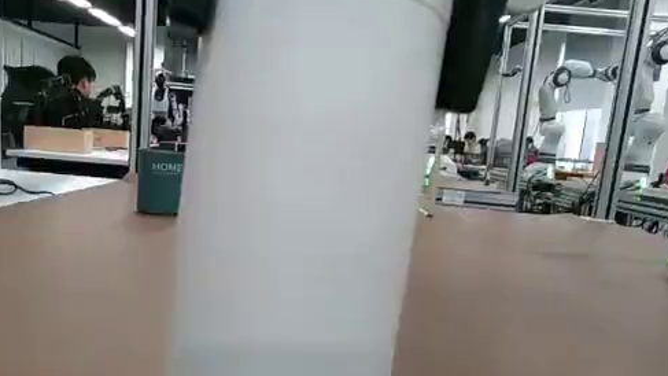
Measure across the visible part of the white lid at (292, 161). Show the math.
Actual span ≈ 5.4 cm
Opposite edges: (188, 145), (419, 182)
Span in pixels = sqrt((419 - 188)^2 + (182 - 145)^2) = 234 px
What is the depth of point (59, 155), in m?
2.039
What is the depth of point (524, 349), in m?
0.388
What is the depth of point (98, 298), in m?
0.419
